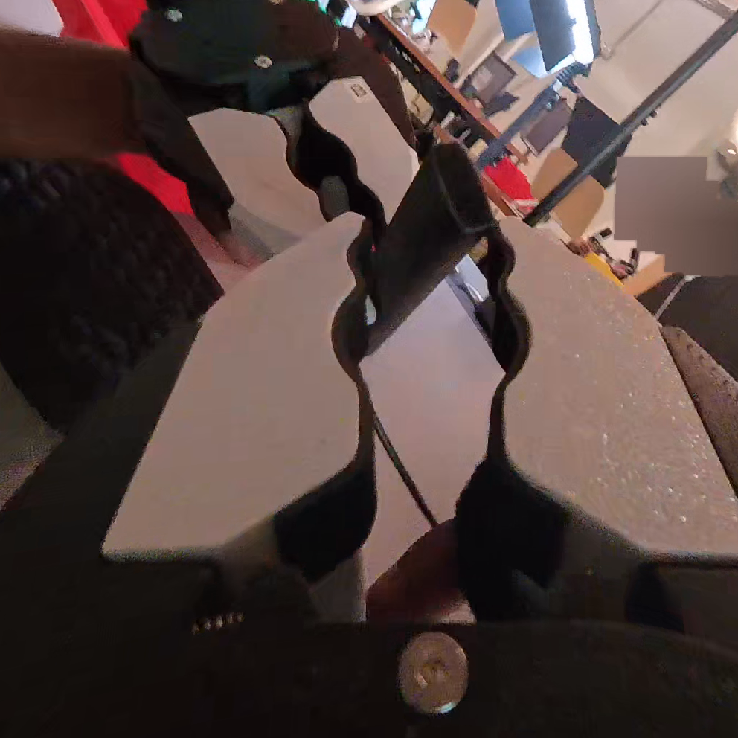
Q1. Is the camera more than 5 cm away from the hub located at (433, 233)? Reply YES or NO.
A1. YES

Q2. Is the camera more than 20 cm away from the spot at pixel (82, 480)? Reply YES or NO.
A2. NO

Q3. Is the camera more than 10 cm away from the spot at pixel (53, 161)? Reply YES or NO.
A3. YES

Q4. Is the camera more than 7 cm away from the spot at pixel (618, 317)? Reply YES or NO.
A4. YES

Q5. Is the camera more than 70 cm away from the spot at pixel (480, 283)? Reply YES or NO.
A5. YES

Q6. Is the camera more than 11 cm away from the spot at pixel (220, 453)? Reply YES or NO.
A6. NO

